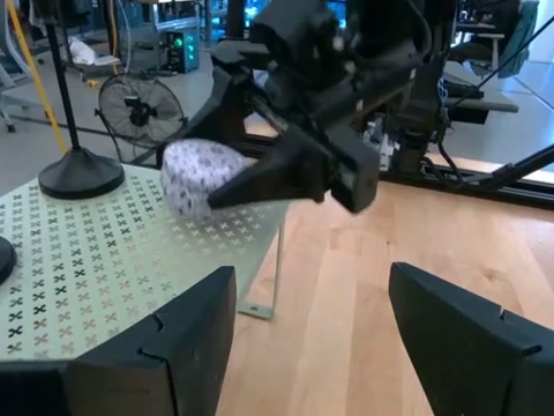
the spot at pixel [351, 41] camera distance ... 10.9 in.
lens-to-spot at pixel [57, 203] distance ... 11.4 in.
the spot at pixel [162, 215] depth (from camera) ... 11.3 in.
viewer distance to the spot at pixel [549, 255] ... 20.2 in.
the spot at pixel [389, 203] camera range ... 23.7 in.
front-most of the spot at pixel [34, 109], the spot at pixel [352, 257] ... The spot at pixel [352, 257].
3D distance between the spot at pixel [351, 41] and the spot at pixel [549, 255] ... 17.5 in.
